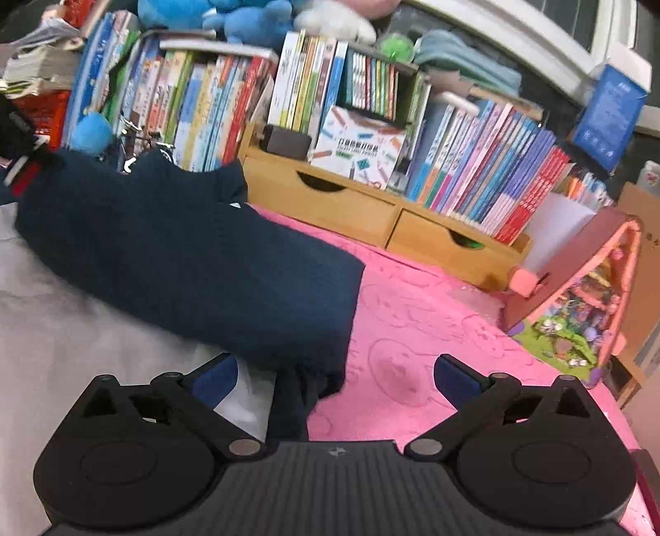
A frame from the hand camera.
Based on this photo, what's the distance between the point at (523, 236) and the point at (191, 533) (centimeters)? 57
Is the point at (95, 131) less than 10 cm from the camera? Nope.
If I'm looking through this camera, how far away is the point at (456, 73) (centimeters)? 38
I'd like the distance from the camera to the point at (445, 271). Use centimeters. 47
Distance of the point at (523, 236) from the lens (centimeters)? 47
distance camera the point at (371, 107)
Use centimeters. 43
